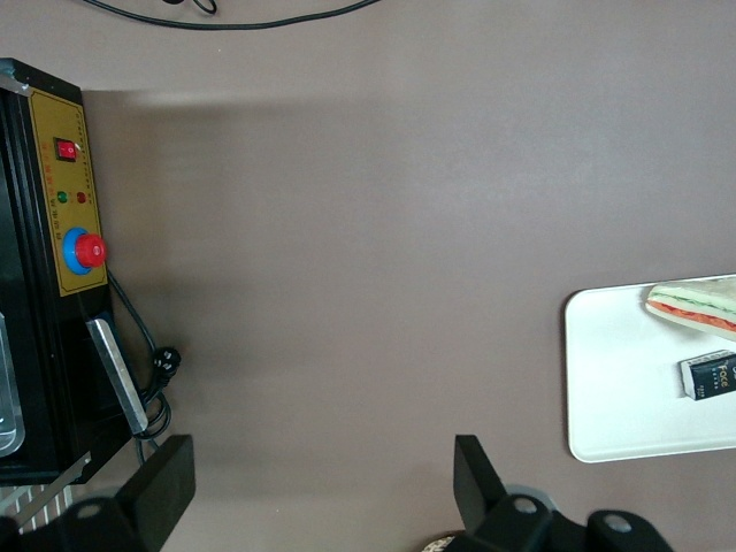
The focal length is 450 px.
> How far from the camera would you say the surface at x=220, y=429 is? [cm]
Depth: 62.2 cm.
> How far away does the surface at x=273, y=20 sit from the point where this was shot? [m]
Close to 0.542 m.
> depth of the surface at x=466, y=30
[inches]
About 21.8 in.
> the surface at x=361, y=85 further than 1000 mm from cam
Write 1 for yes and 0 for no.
0
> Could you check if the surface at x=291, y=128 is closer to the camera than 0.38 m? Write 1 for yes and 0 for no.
0
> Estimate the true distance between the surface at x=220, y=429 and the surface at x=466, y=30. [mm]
Estimated: 620 mm.
